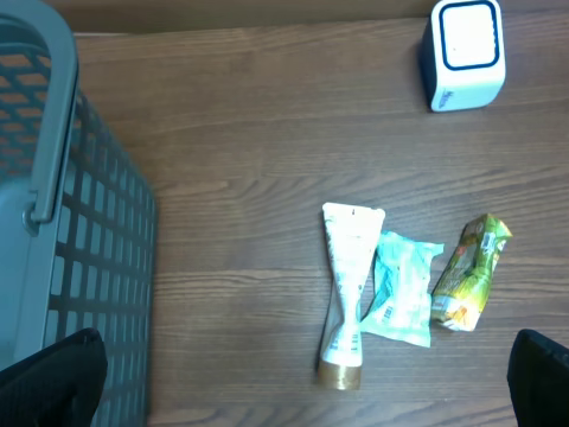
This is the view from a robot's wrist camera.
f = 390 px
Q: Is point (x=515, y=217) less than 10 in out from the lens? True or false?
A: False
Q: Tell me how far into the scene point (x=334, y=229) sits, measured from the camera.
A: 18.2 in
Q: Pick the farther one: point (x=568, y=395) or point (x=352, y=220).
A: Point (x=352, y=220)
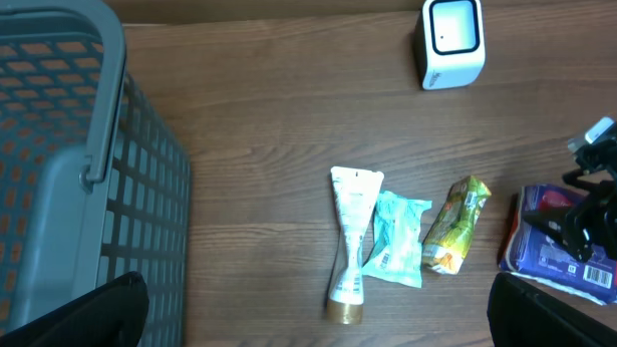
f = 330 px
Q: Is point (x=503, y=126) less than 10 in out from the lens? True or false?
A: False
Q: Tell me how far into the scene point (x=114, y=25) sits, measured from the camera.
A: 10.4 in
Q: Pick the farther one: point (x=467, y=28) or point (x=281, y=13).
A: Point (x=281, y=13)
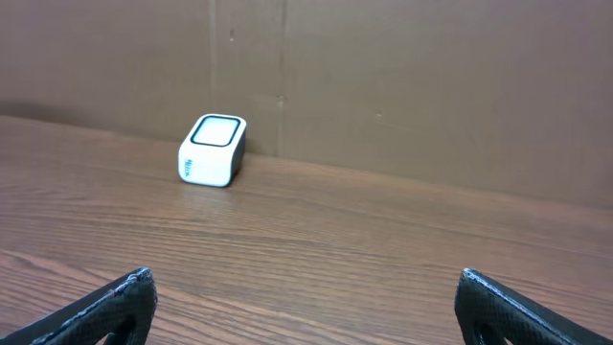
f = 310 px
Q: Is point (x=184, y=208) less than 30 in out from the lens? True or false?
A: True
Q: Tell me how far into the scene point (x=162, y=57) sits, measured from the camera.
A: 24.9 in
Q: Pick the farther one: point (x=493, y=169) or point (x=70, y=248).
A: Point (x=493, y=169)
